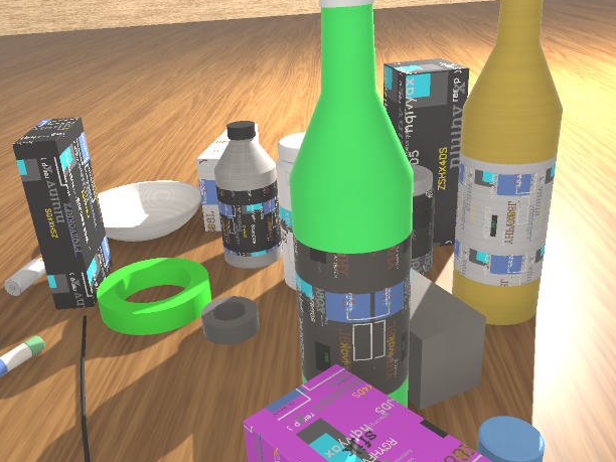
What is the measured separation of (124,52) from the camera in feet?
8.302

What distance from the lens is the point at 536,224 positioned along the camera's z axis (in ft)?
1.634

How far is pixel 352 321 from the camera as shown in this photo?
0.365 m

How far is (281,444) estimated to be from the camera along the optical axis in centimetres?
31.8

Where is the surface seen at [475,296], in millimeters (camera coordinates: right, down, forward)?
(149, 58, 532)

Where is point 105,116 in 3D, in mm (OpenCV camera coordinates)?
(-494, -280, 1403)

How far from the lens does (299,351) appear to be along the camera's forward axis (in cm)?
51.0

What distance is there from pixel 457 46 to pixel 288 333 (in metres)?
1.757

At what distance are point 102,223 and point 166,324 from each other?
6.81 inches

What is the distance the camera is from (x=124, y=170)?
100.2 centimetres

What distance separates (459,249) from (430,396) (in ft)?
0.489

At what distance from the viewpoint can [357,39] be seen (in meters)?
0.318

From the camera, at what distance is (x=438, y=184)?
2.122 ft

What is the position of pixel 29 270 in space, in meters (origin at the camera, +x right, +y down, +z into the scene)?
(-0.309, 0.044, 0.633)

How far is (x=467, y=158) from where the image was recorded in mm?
495

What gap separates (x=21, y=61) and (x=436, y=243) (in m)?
2.404

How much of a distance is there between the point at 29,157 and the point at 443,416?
41.6 centimetres

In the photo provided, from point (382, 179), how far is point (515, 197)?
7.65 inches
